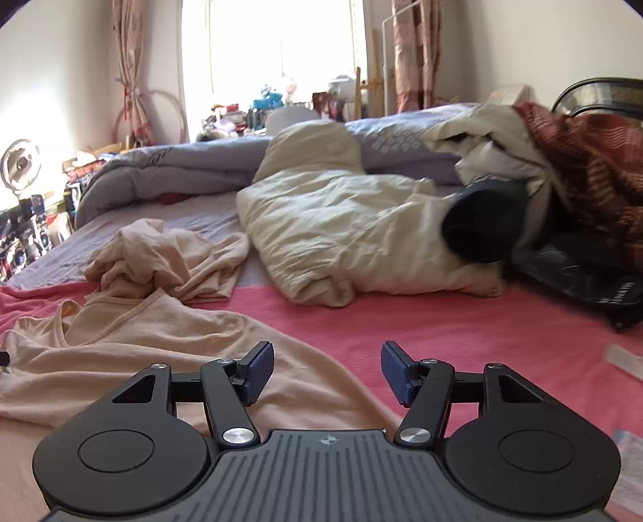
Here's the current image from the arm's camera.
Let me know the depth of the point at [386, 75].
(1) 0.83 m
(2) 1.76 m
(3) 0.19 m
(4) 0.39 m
(2) 1.76 m
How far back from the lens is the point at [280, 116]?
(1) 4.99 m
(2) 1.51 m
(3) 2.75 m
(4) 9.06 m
(2) 1.51 m
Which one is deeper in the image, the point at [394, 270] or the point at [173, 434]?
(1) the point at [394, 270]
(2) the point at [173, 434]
(1) the point at [394, 270]
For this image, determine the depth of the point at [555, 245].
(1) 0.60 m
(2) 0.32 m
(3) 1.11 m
(2) 0.32 m
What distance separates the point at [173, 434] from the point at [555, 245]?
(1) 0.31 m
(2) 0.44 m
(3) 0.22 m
(2) 0.44 m
